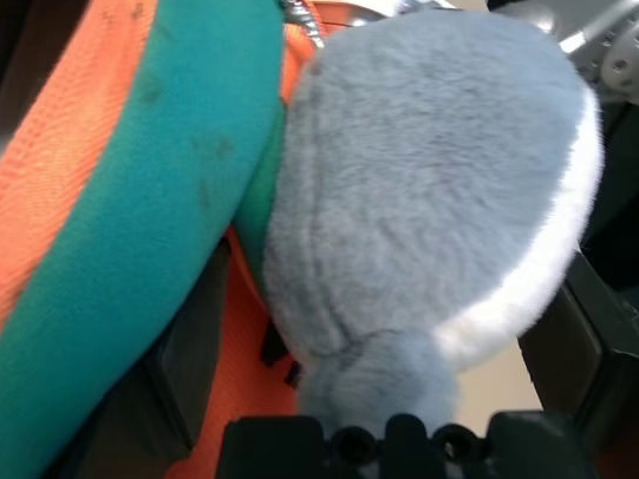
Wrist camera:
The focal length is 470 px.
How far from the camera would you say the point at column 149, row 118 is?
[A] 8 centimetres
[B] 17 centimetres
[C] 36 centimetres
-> A
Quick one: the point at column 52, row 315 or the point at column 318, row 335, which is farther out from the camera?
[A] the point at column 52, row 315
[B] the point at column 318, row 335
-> B
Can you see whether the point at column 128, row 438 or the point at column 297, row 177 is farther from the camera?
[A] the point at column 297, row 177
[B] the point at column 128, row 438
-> A
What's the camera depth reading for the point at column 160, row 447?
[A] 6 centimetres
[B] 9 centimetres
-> B
